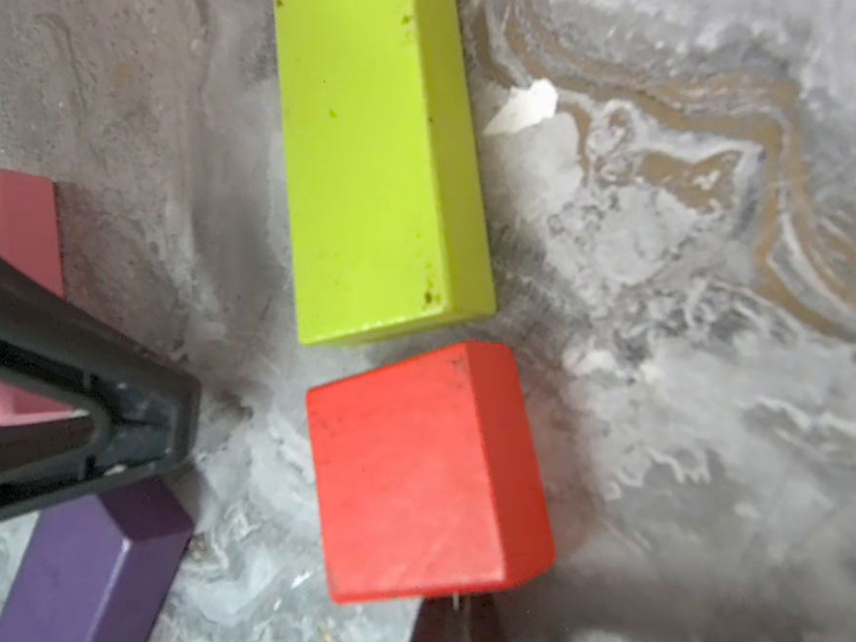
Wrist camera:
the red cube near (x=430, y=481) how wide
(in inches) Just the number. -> 1.3
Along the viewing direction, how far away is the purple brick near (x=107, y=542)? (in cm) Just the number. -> 12.3
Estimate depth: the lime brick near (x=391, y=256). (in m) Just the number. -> 0.096
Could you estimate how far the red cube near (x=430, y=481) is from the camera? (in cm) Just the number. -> 8.7
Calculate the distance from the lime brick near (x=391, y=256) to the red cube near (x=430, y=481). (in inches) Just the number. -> 1.2
